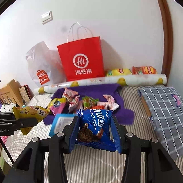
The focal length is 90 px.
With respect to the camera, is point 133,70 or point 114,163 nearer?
point 114,163

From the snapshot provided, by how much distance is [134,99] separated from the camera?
1.198 feet

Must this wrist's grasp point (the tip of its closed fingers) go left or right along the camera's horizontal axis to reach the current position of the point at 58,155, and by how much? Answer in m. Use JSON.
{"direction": "left", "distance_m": 0.032}

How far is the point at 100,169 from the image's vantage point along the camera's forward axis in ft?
0.533

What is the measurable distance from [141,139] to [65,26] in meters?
0.632

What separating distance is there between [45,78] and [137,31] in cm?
65.9

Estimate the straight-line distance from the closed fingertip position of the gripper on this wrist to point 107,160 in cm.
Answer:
16.2

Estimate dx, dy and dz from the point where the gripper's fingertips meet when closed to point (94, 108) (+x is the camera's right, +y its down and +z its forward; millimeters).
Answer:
(3, 18, 173)

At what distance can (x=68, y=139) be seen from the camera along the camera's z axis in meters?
0.071

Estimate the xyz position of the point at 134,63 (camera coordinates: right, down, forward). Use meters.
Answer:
(0.297, -0.195, 0.525)

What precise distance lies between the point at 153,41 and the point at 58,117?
697 millimetres

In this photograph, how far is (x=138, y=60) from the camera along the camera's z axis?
0.505 m

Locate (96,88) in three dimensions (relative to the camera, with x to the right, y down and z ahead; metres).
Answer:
(0.025, -0.016, 0.445)

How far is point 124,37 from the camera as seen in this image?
17.15 inches

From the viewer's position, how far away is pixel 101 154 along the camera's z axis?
20.1 cm

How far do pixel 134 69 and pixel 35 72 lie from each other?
654 mm

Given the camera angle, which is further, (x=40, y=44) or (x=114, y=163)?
(x=40, y=44)

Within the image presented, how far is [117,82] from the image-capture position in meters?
0.429

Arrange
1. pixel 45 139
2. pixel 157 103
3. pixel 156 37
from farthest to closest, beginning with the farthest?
pixel 156 37, pixel 157 103, pixel 45 139

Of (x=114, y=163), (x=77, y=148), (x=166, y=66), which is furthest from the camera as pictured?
(x=166, y=66)

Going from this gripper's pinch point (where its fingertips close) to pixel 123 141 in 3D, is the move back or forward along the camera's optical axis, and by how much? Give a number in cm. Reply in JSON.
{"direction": "back", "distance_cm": 6.0}

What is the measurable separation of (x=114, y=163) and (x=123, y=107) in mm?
193

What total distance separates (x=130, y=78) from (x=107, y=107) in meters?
0.218

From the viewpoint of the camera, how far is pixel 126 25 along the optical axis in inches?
15.08

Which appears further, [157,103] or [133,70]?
[133,70]

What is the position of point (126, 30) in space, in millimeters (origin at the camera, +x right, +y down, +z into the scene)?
(212, -381, 404)

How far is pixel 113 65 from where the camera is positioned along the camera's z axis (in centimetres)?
55.9
